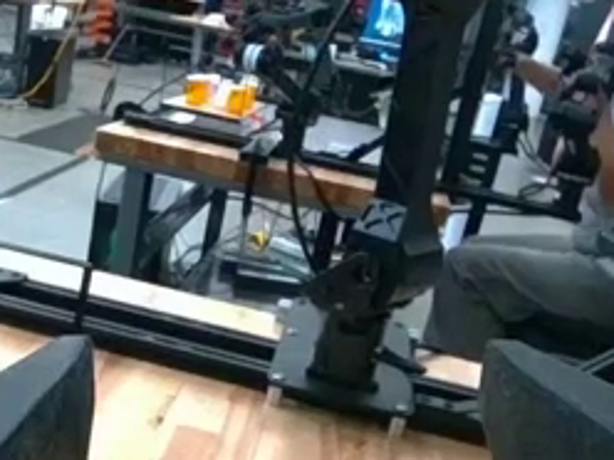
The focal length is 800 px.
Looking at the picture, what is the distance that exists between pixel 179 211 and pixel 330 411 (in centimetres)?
172.5

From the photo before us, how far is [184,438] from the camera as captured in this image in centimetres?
60.5

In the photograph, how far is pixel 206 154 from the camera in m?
1.703

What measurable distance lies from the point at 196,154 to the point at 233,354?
1027 millimetres

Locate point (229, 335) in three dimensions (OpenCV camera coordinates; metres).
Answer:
(-0.076, 0.100, 0.757)

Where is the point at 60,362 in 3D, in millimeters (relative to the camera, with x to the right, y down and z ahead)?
(-29, 16, 92)

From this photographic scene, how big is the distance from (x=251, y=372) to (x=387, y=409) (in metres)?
0.122

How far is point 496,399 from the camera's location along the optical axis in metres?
0.105

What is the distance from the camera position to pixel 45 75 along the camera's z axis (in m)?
5.414

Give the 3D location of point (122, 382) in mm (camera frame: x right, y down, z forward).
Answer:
(-157, 129, 666)

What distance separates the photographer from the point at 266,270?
108.30 inches

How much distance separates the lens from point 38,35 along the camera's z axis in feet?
17.412

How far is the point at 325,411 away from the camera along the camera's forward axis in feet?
2.267

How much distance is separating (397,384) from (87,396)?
630 mm

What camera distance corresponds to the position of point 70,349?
0.098 m

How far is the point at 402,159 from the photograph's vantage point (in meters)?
0.620

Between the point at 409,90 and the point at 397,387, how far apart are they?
0.859ft
